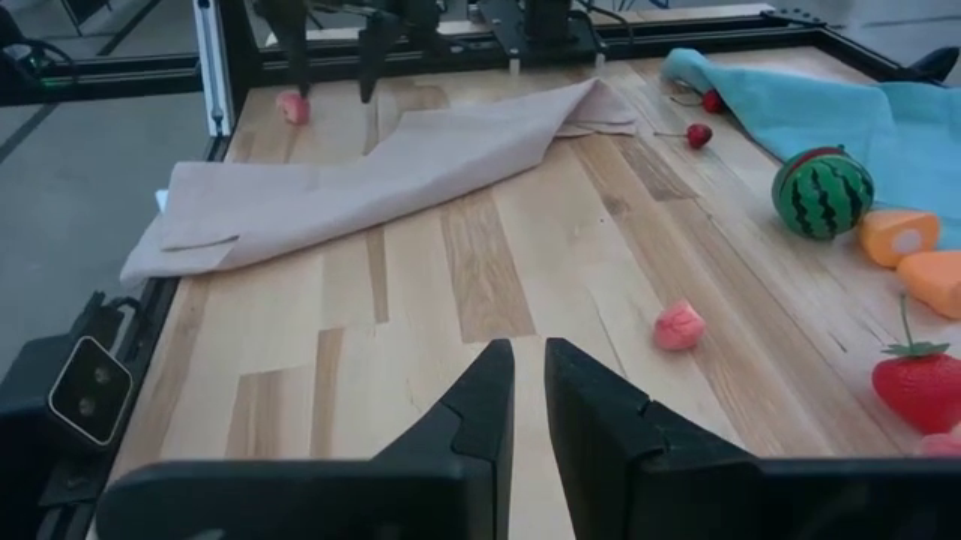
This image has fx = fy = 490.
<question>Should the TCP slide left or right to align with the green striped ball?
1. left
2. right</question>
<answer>2. right</answer>
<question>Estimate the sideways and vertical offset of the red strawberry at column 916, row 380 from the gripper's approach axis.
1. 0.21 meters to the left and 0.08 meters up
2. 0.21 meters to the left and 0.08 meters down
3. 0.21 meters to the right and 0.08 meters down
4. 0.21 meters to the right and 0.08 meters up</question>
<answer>3. 0.21 meters to the right and 0.08 meters down</answer>
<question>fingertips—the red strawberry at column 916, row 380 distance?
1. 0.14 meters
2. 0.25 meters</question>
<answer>2. 0.25 meters</answer>
